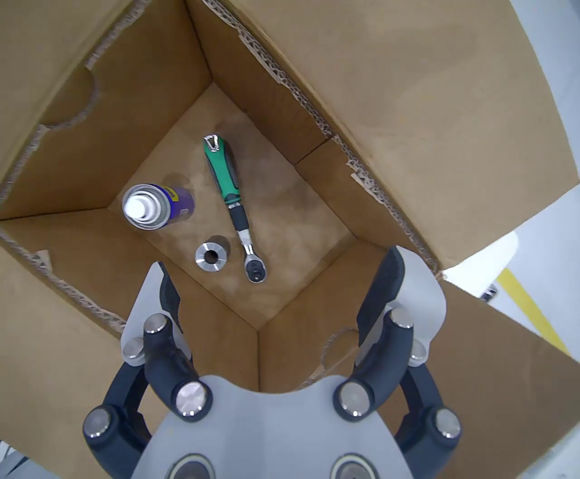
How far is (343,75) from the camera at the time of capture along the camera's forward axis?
13.3cm

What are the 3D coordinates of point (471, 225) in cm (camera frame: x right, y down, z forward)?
(15.0, -1.6, 16.8)

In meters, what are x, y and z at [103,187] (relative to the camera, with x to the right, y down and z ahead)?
(-0.213, -0.070, 0.253)

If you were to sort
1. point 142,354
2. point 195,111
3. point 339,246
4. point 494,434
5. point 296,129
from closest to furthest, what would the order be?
point 142,354, point 494,434, point 296,129, point 195,111, point 339,246

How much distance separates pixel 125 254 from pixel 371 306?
272 millimetres

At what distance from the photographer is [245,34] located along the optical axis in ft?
0.429

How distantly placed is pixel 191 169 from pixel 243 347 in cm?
24.7

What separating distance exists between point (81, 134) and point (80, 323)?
0.154m

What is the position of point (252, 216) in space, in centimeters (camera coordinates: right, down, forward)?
(-4.5, -3.9, 31.3)

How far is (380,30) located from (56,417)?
358 mm

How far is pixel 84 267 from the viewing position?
0.195 metres

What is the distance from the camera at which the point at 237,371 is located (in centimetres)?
25.1

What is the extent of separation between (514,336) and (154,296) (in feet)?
0.682

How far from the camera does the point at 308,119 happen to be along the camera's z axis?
157mm

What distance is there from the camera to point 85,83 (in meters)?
0.142

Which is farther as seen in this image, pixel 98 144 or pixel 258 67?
pixel 98 144

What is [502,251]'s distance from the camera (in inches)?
14.58

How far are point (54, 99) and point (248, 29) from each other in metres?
0.138

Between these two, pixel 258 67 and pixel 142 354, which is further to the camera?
pixel 258 67

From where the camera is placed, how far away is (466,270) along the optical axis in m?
0.374

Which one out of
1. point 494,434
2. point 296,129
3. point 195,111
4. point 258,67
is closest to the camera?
point 494,434

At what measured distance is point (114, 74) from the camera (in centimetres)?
15.4

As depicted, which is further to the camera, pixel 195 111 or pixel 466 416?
pixel 195 111
